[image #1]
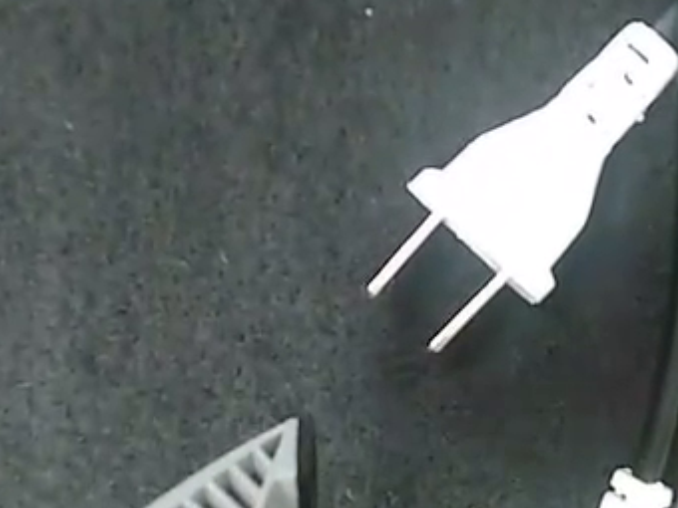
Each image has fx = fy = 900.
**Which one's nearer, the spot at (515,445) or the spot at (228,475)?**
the spot at (228,475)

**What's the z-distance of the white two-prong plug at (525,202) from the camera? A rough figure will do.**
12 cm

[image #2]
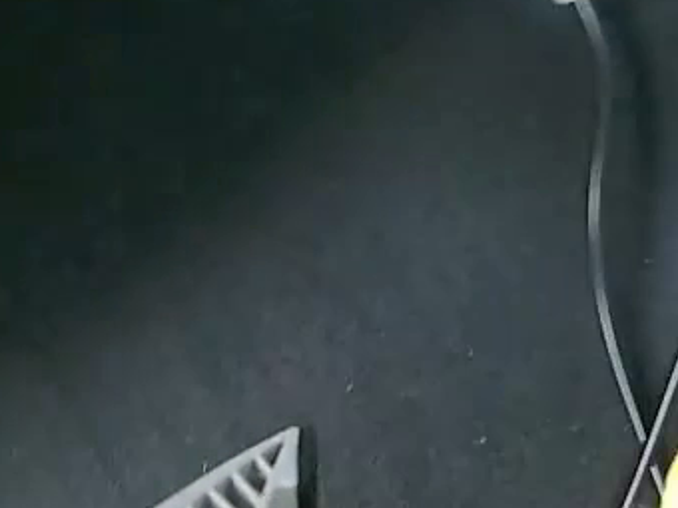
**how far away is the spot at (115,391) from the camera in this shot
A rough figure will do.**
23 cm

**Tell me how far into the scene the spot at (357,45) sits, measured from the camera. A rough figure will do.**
22 cm

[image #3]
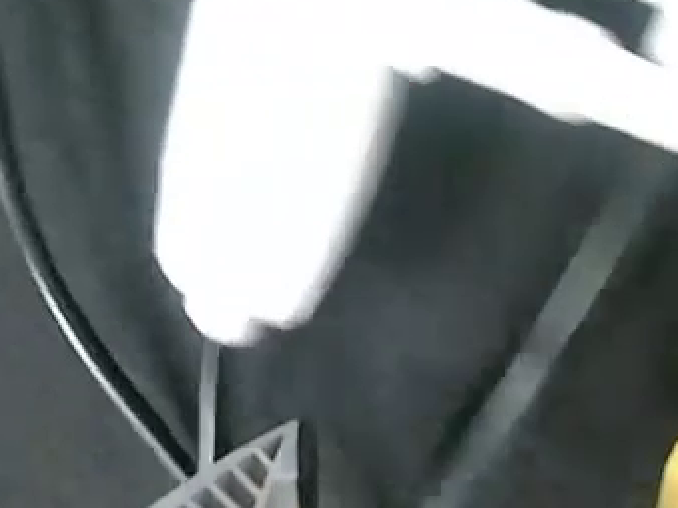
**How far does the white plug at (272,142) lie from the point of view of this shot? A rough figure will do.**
10 cm

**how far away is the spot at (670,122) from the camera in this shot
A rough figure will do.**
10 cm

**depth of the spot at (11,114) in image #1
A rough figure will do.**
14 cm

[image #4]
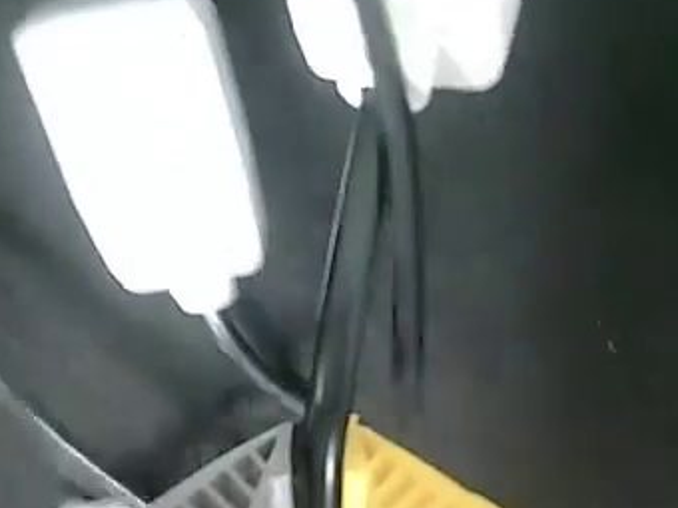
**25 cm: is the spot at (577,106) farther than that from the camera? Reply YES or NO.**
NO

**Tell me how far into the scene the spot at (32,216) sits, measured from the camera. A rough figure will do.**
18 cm

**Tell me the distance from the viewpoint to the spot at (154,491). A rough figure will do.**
22 cm

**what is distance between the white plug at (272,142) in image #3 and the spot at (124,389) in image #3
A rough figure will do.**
5 cm

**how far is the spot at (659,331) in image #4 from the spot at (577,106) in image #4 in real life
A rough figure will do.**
6 cm

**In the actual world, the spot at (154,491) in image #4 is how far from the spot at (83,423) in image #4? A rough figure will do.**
3 cm

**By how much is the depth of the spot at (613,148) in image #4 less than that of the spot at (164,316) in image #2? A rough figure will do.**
5 cm

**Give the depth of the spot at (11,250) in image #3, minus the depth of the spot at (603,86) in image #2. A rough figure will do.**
-8 cm

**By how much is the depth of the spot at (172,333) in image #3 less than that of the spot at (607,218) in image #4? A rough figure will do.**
6 cm

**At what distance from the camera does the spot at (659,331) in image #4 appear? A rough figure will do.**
20 cm

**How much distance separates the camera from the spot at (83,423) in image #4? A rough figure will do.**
21 cm

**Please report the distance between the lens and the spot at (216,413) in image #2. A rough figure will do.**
22 cm

